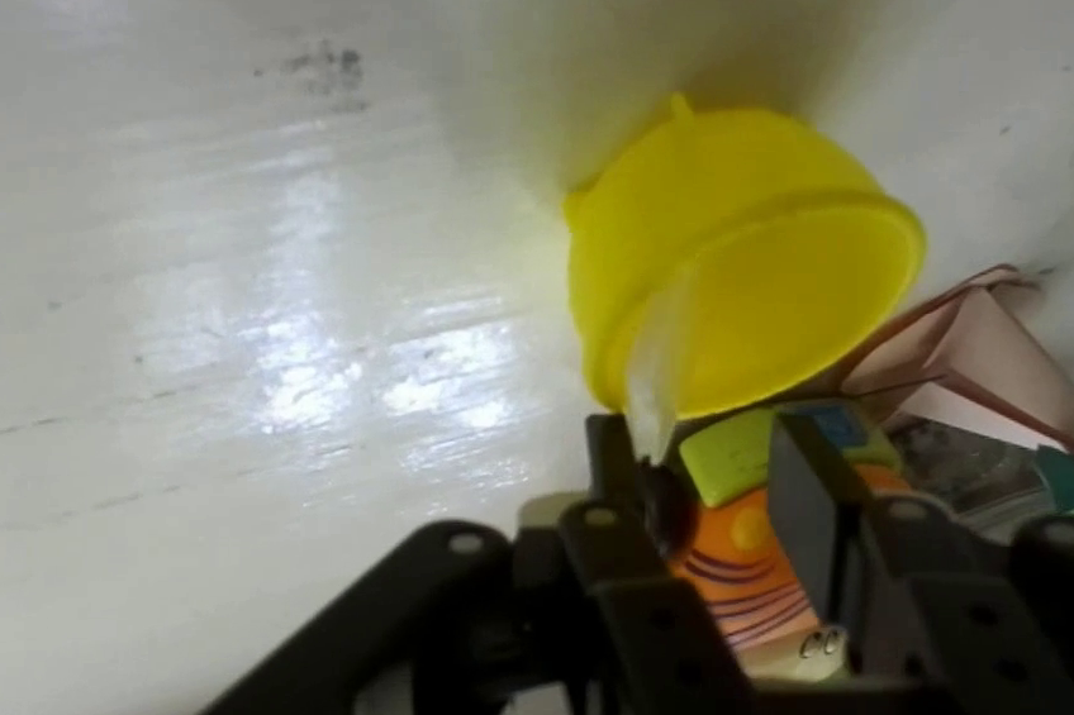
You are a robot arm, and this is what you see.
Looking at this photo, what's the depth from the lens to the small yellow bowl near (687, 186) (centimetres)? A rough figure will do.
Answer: 13
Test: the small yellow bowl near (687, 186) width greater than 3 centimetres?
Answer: yep
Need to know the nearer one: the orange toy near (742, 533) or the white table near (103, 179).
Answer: white table
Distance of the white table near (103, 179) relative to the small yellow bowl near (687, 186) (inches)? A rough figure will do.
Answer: 3
